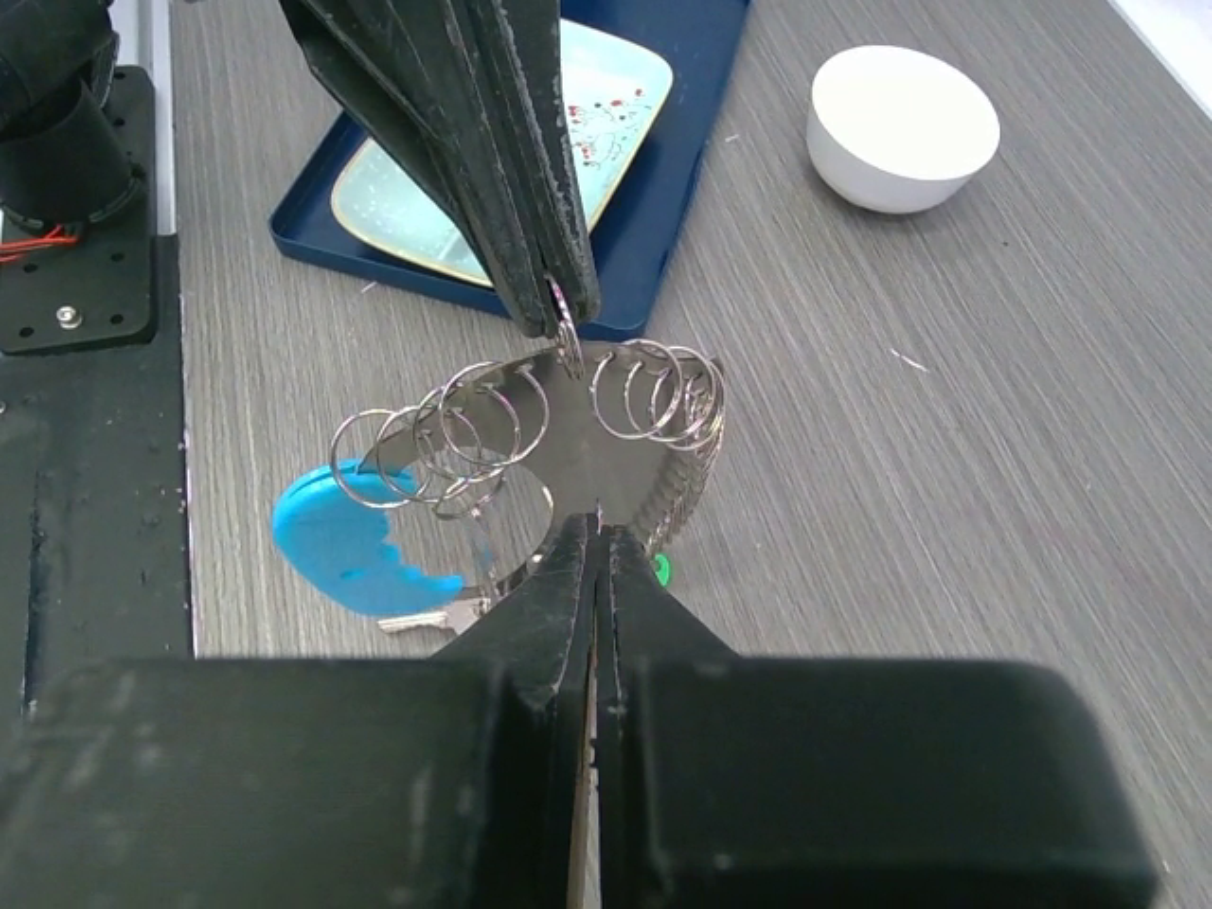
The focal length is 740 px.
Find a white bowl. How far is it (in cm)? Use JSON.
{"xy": [904, 125], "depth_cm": 45.6}
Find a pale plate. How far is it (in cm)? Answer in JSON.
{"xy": [610, 91], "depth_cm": 46.3}
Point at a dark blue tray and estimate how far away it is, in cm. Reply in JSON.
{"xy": [667, 197], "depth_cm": 44.0}
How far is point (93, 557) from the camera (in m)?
0.315
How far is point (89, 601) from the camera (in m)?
0.307
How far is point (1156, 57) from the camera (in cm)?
55.9
